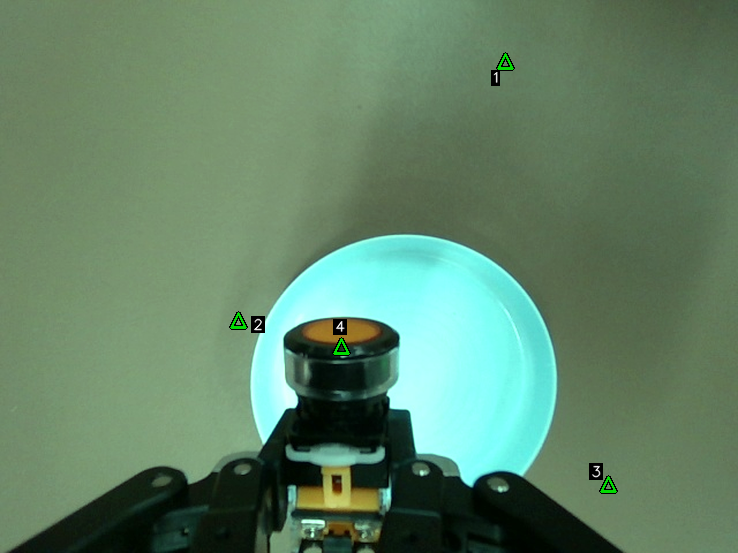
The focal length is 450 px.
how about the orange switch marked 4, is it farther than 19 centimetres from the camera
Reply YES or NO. NO
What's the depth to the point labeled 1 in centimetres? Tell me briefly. Its depth is about 27.2 centimetres.
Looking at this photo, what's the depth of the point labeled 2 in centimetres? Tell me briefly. That's 28.4 centimetres.
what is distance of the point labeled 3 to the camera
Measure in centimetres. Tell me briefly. 29.9 centimetres from the camera.
